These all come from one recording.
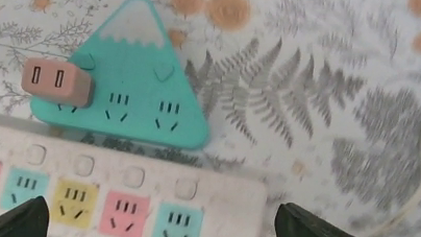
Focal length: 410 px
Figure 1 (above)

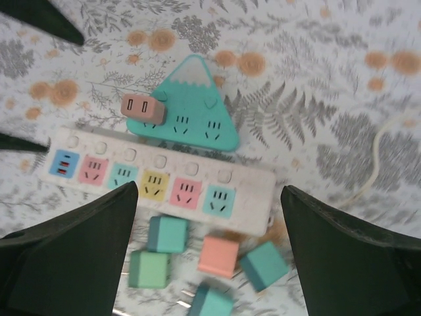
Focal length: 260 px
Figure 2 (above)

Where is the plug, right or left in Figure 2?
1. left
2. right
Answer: 1. left
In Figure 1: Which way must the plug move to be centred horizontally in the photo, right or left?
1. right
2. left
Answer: 1. right
